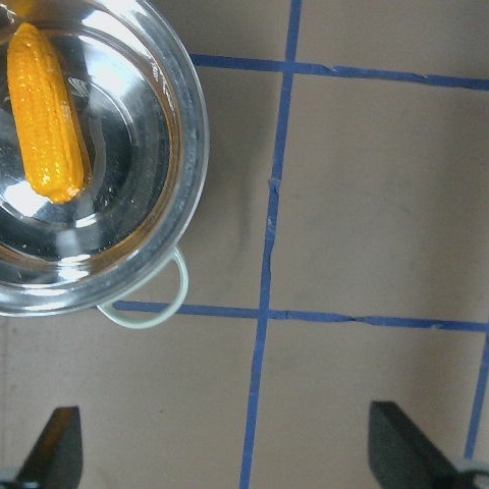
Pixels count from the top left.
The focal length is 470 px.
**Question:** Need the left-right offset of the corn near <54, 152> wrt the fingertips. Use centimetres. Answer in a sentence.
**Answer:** The off-center distance of the corn near <54, 152> from the gripper centerline is 11.1 centimetres left.

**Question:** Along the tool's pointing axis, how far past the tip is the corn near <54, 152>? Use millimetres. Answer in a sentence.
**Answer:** In the gripper's forward direction, the gap from the tips to the corn near <54, 152> measures 201 millimetres.

